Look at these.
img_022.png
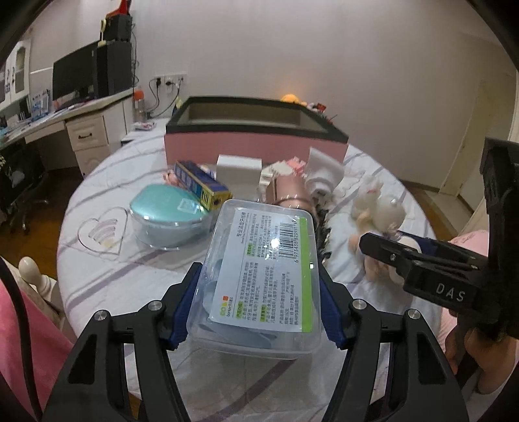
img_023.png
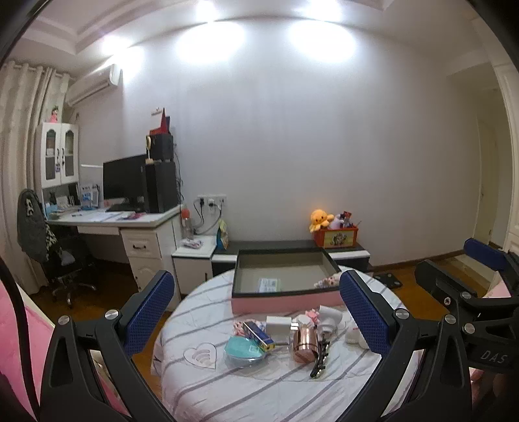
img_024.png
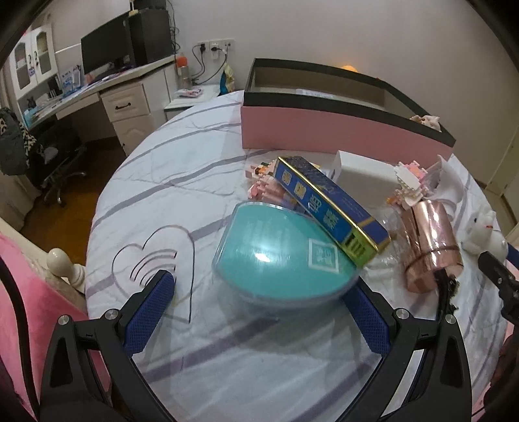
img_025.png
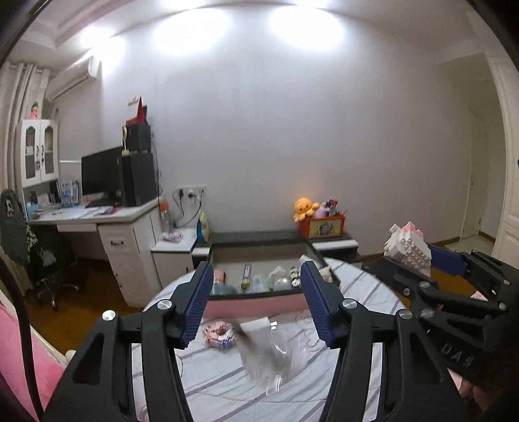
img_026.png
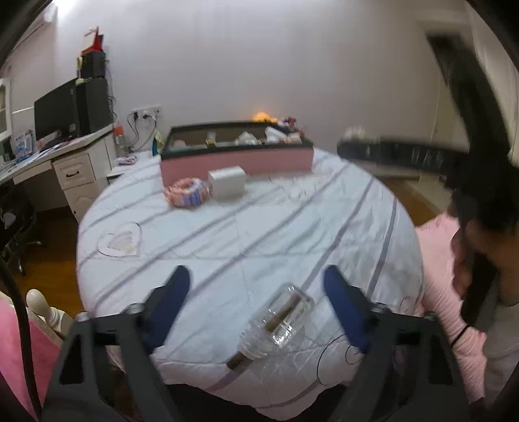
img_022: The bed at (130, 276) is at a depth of 12.7 cm.
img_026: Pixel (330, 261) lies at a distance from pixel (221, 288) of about 10.9 cm.
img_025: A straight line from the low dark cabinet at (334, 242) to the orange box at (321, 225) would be 15.7 cm long.
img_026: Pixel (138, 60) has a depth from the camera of 92.0 cm.
